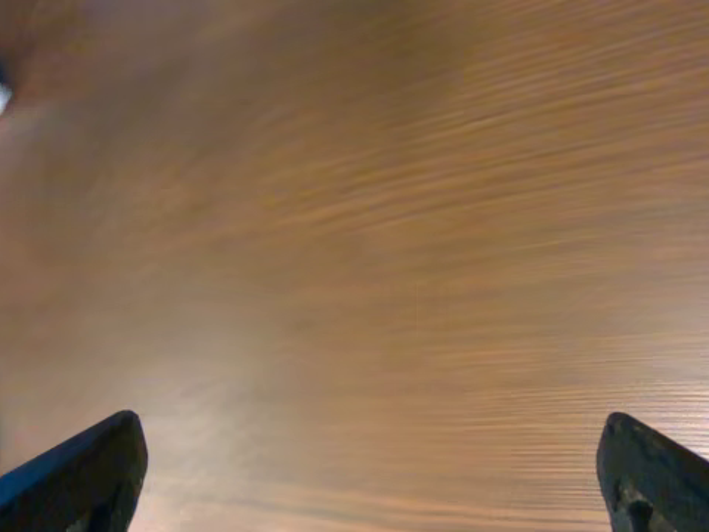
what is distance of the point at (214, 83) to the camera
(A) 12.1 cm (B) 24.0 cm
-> B
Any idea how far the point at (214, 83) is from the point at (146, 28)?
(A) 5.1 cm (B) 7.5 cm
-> A
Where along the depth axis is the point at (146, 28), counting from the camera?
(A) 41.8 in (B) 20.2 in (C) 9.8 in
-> C
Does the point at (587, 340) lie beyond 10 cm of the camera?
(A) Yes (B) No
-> A
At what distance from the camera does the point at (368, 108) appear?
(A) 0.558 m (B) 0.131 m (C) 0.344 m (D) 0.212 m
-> D
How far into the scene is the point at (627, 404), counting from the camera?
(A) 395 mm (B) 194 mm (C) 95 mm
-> B
